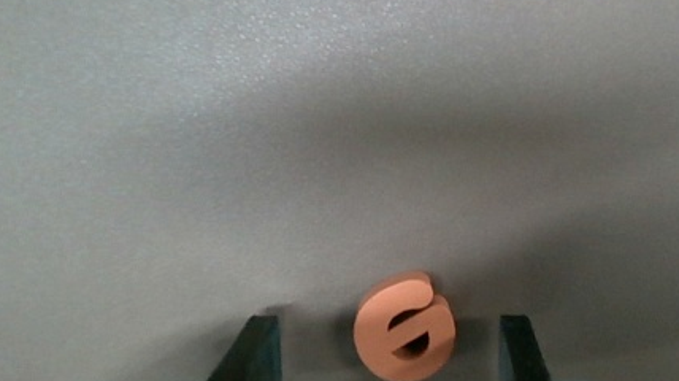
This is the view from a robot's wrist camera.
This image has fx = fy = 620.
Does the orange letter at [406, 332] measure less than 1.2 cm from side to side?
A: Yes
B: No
B
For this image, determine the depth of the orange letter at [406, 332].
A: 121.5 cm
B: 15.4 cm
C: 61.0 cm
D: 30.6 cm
B
